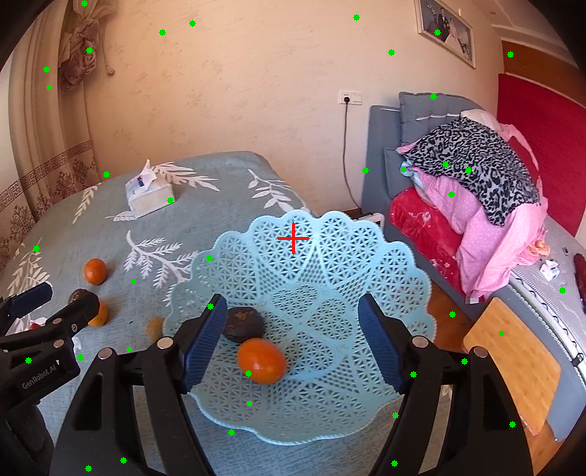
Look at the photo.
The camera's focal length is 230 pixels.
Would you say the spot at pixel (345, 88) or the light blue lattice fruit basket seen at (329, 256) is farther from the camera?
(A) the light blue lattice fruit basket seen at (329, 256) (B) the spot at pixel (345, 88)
B

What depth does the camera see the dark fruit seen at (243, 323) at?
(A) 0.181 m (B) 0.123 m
A

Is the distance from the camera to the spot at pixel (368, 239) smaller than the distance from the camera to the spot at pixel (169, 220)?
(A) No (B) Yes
B

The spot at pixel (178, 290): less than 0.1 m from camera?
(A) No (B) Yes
A

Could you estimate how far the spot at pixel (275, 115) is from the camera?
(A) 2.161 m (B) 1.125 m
B

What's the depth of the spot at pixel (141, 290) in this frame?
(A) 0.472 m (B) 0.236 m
B

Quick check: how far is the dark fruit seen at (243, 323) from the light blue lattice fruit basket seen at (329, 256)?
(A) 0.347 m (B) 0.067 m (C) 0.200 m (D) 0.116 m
D

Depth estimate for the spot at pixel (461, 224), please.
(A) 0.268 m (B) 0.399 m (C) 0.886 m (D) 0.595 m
C

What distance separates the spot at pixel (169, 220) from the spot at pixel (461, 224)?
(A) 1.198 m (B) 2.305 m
A

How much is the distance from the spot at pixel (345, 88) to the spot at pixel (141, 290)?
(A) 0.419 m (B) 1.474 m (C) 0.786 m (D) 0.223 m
B

